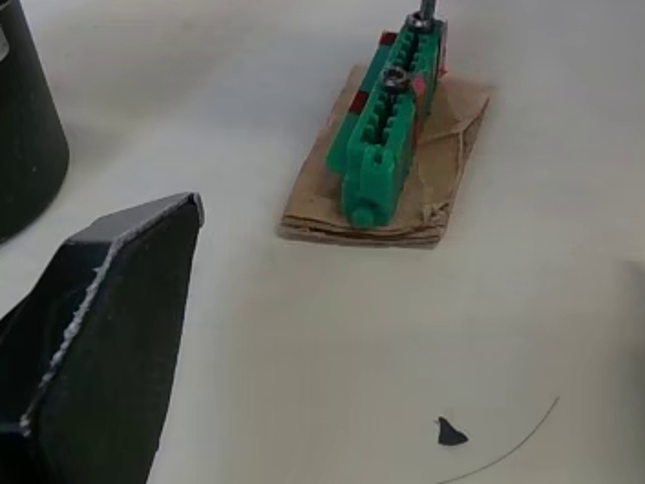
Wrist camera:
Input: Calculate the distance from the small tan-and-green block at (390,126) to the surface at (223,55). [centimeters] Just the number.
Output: 6.3
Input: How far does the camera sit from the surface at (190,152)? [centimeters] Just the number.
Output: 14.4
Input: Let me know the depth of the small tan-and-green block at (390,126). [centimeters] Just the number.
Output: 11.9
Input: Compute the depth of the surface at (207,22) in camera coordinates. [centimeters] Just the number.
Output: 17.6
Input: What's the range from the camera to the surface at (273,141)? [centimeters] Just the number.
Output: 14.6
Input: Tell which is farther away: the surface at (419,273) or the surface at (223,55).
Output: surface at (223,55)
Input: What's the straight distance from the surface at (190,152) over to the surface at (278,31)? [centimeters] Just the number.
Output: 4.7
